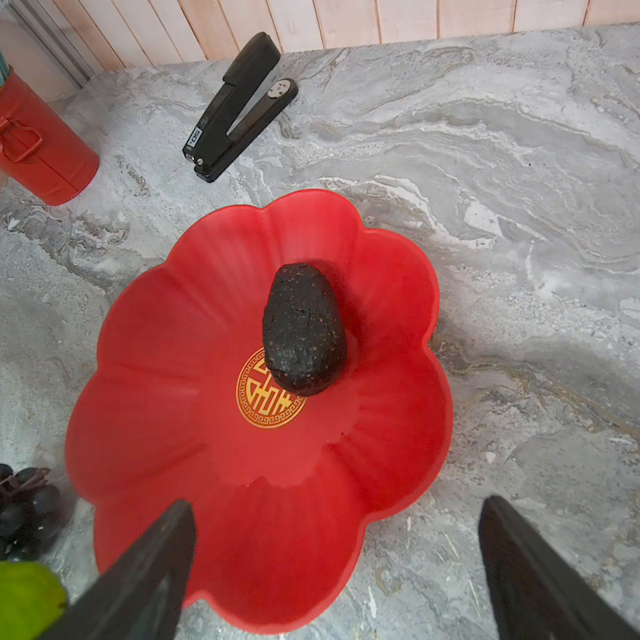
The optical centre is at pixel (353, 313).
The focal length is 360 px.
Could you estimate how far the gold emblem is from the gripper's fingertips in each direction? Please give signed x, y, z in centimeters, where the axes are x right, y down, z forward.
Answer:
(-4.5, 1.3, 16.3)
